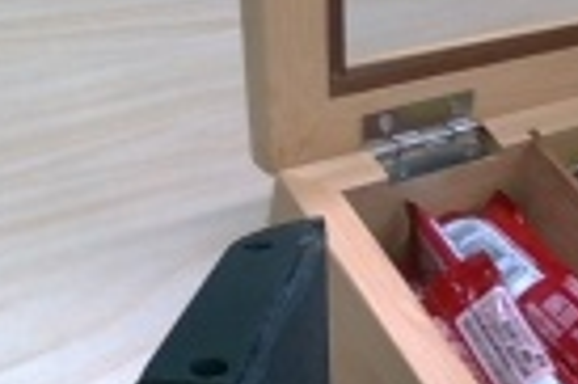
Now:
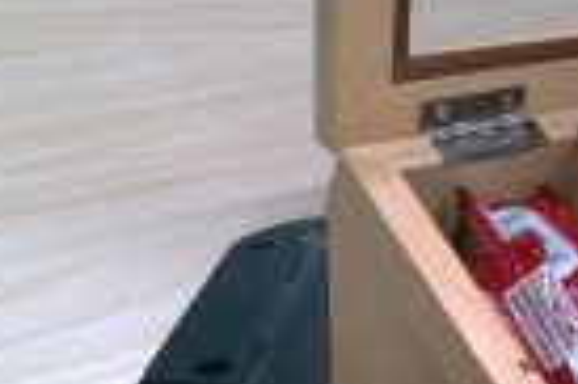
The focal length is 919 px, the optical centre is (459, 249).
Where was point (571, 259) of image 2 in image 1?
[528, 273]
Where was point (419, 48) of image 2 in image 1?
[357, 58]
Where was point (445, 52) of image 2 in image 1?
[384, 60]
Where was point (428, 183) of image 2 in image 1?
[373, 202]
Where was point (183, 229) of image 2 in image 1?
[124, 253]
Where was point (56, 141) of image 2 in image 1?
out of view
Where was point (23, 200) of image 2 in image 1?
out of view
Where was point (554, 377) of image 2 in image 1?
out of view
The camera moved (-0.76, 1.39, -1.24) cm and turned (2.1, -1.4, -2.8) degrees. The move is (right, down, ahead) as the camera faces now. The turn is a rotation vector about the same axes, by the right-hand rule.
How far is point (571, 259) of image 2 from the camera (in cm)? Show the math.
Match in image 1: (528, 273)
Lens distortion: small
Without the rotation = (528, 273) rotated by (-2.1, 1.4, 2.8) degrees = (549, 311)
Parallax in y = 311 - 259 = 52 px
Pixels from centre = 311 - 249 = 62 px
Depth = (focal length * move down - pixels from centre * move ahead) / parallax = (919 * 1.39 - 62 * (-1.24)) / 52 = (1277.41 - (-76.88)) / 52 = 1354.29 / 52 = 26.0 cm
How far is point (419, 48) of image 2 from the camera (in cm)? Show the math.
Match in image 1: (357, 58)
Lens distortion: small
Without the rotation = (357, 58) rotated by (-2.1, 1.4, 2.8) degrees = (389, 89)
Parallax in y = 89 - 48 = 41 px
Pixels from centre = 89 - 249 = -160 px
Depth = (focal length * move down - pixels from centre * move ahead) / parallax = (919 * 1.39 - (-160) * (-1.24)) / 41 = (1277.41 - 198.4) / 41 = 1079.01 / 41 = 26.3 cm
